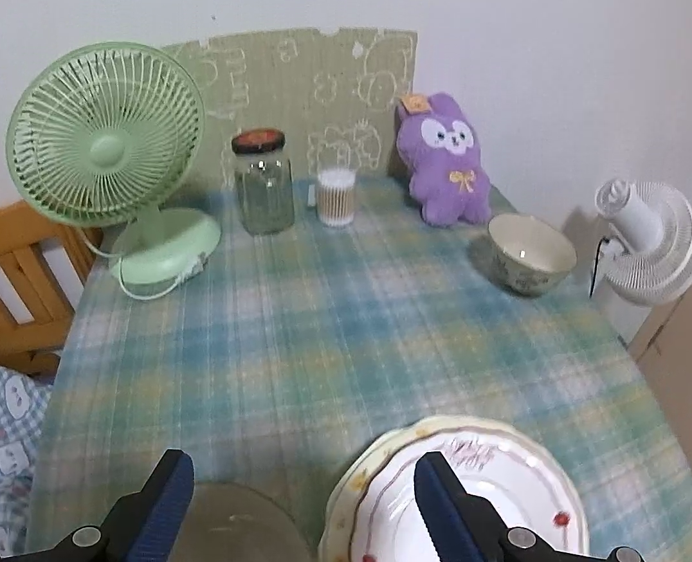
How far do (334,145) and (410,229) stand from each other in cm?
19.6

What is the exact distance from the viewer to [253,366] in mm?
385

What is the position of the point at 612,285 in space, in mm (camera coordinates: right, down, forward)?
(597, -19, 744)

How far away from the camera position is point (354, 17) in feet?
1.655

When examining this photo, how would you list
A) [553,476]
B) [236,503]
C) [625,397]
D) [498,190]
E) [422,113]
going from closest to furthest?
[236,503] < [553,476] < [625,397] < [422,113] < [498,190]

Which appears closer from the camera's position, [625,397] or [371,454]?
[371,454]

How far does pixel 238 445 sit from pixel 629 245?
81.7cm

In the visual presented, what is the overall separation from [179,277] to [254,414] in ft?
0.740

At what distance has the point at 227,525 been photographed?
19.7cm

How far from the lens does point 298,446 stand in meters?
0.320

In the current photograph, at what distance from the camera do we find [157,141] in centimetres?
35.1

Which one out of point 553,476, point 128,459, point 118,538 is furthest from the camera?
point 128,459

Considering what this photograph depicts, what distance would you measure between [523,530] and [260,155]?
0.492 m

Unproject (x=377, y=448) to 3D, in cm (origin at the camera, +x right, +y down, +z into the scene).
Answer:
(2.6, 12.7, 28.4)

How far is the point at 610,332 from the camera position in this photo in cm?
44.5

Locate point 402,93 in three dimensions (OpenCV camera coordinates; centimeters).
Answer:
(9.8, -31.3, 60.2)

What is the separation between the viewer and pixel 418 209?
631 millimetres

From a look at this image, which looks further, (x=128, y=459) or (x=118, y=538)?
(x=128, y=459)

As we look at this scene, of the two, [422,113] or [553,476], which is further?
[422,113]

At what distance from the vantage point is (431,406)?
356 mm

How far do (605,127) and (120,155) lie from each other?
0.900 meters

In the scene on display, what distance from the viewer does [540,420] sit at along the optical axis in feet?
1.133

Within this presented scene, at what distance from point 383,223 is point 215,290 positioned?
0.267 m
